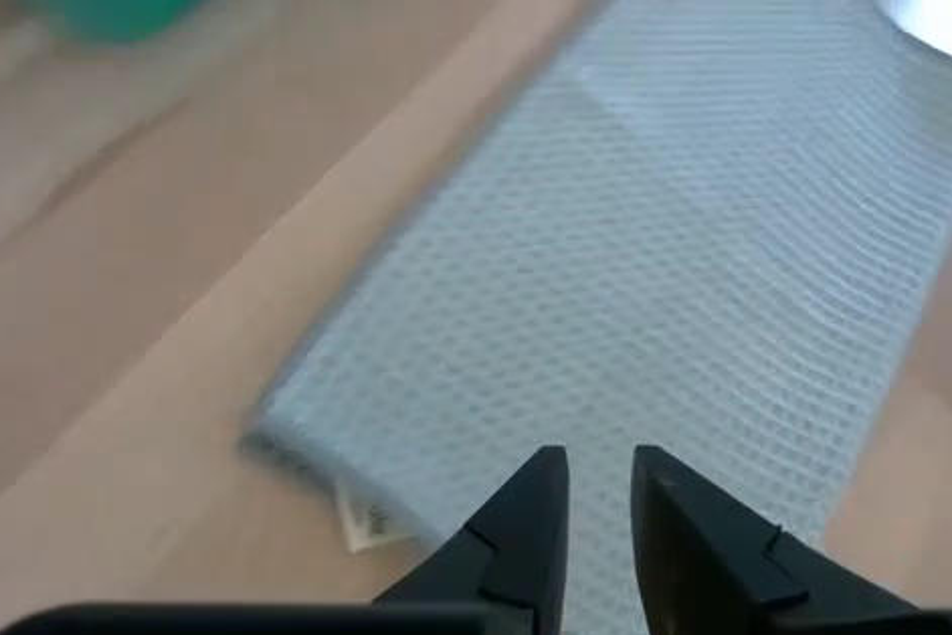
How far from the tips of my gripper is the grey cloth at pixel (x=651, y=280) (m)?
0.16
